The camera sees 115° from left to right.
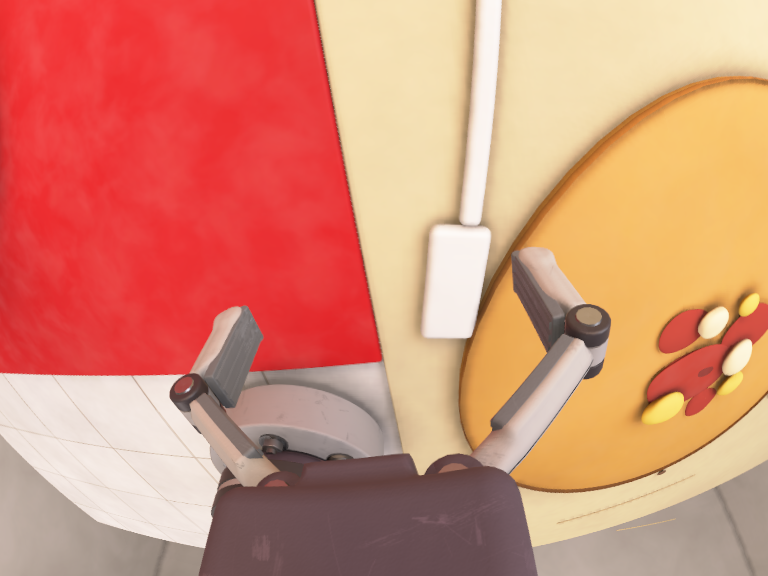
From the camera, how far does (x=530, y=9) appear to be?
16.2 cm

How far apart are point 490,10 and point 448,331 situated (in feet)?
0.69

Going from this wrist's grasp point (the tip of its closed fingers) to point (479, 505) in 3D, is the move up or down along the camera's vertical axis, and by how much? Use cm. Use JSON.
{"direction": "down", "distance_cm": 2.9}

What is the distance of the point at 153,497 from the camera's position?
520 mm

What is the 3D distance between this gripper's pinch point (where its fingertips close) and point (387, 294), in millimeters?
138

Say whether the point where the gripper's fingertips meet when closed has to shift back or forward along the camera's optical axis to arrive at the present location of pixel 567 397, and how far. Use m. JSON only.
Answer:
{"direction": "back", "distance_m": 0.053}

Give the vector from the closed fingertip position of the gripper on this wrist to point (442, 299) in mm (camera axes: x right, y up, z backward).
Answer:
(42, -5, -126)

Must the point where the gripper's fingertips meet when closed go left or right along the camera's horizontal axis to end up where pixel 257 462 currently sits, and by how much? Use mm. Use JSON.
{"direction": "left", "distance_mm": 26}

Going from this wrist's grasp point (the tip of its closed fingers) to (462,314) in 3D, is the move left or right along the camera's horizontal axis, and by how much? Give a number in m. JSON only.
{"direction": "right", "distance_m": 0.057}

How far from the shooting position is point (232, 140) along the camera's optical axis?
204 millimetres

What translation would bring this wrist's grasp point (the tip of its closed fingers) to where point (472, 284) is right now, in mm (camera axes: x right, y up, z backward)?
(61, 5, -119)

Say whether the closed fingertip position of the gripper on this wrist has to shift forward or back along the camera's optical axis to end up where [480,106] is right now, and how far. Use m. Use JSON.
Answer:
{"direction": "forward", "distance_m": 0.058}

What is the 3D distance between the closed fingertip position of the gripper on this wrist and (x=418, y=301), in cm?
14.4

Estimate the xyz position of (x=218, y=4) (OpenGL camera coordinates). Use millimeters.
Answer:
(-93, 159, -158)

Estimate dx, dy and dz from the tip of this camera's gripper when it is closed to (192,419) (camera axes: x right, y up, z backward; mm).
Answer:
(-53, -35, 35)

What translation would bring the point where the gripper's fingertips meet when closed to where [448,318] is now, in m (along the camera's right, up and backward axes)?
(0.047, -0.019, -0.135)

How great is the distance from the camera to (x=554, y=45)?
173 mm

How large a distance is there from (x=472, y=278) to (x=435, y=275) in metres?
0.03

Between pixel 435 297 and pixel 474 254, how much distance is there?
40 mm

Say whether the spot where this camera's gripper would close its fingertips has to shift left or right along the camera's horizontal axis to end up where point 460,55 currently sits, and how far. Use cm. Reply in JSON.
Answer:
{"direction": "right", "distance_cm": 4.4}
